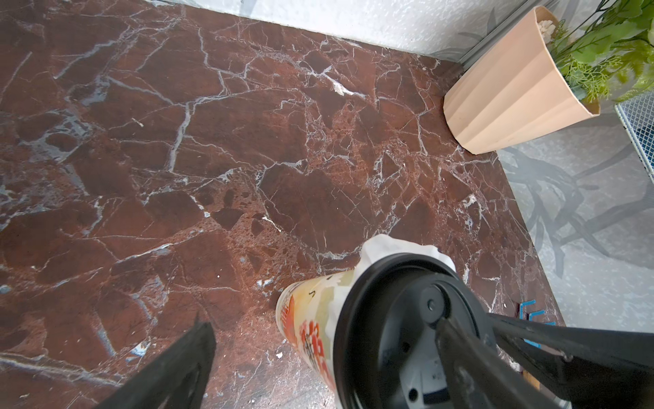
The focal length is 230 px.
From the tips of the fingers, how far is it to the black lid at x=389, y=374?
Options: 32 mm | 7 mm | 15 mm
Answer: 32 mm
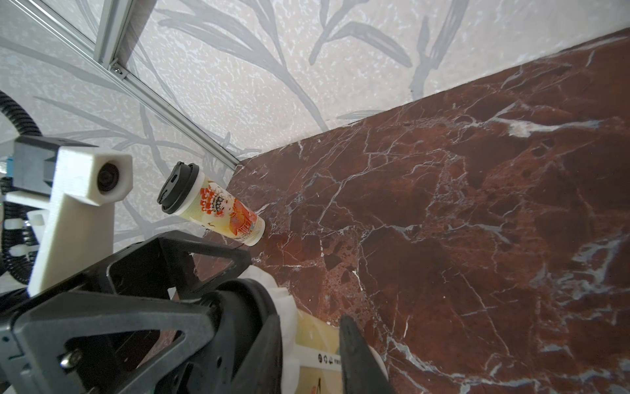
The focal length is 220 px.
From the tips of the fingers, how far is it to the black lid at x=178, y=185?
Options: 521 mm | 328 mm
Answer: 328 mm
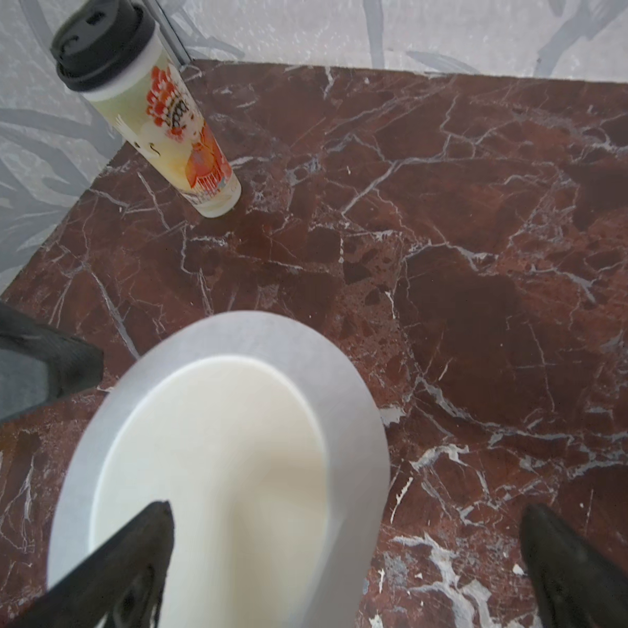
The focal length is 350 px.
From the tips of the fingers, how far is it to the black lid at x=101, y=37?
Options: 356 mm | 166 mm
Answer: 356 mm
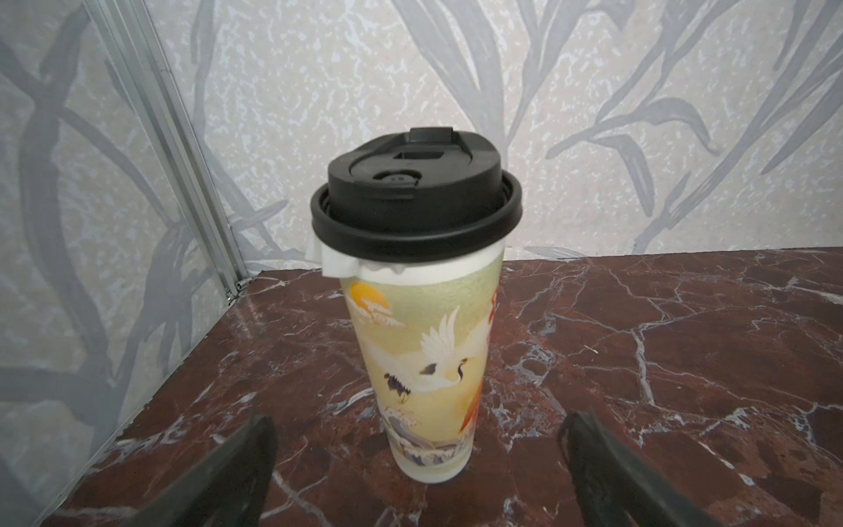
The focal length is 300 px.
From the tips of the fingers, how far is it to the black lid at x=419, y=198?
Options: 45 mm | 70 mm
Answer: 70 mm
